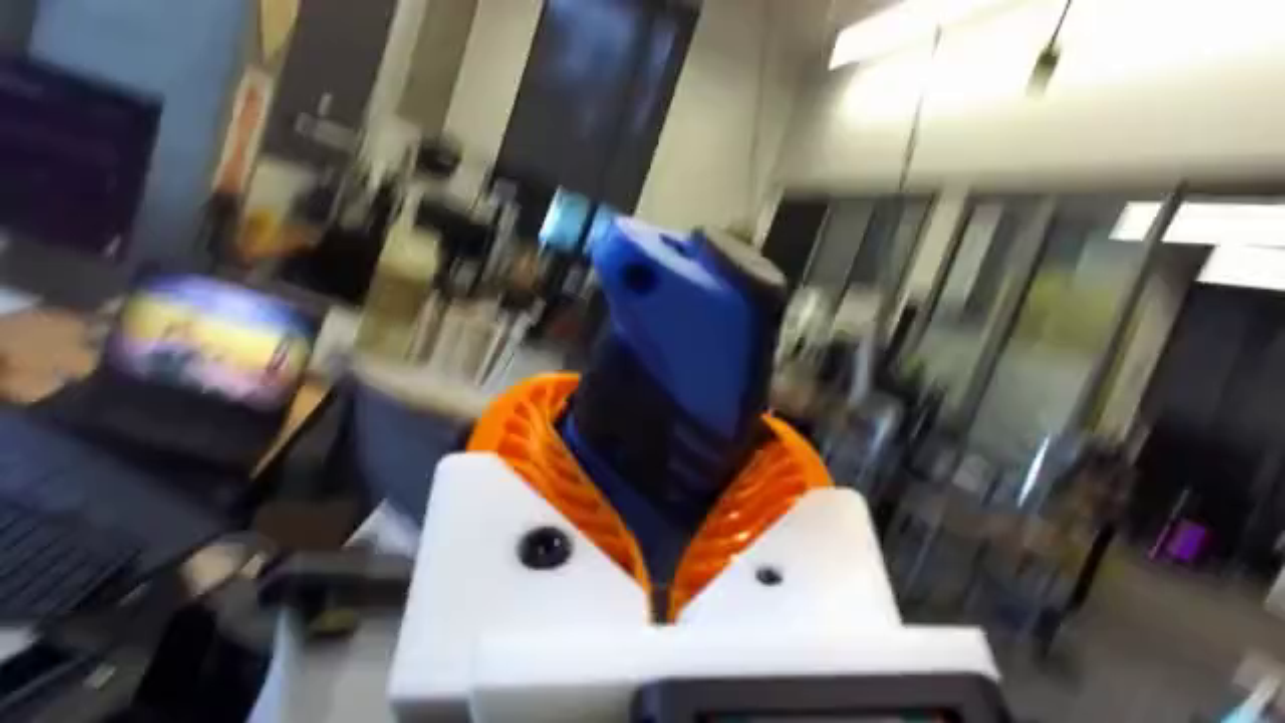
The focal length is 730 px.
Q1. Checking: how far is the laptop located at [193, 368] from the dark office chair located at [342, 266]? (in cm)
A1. It's about 336.0 centimetres.

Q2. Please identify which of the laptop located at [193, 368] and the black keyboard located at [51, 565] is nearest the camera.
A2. The black keyboard, it seems.

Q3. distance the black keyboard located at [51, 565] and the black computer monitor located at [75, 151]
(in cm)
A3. Looks like 128.2 centimetres.

